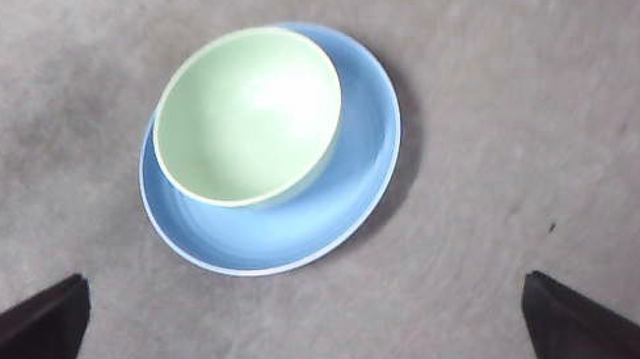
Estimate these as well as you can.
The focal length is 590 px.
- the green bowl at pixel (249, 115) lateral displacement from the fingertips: Left 1.7 in
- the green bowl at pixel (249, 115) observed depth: 17.7 in
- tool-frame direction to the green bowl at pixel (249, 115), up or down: Down
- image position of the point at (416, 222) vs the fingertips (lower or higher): Higher
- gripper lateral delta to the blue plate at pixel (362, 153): Right 1.6 in
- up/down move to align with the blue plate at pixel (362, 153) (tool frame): Down 3.2 in
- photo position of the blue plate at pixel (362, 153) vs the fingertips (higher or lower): Higher
